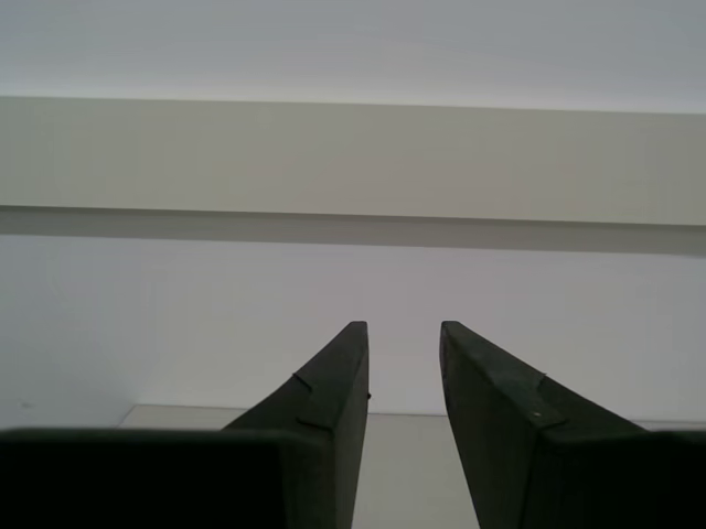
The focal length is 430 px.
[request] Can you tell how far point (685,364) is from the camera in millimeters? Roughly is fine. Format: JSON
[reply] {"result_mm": 613}
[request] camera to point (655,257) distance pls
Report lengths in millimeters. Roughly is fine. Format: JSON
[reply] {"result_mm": 565}
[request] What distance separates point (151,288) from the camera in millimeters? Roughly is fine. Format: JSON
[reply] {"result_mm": 580}
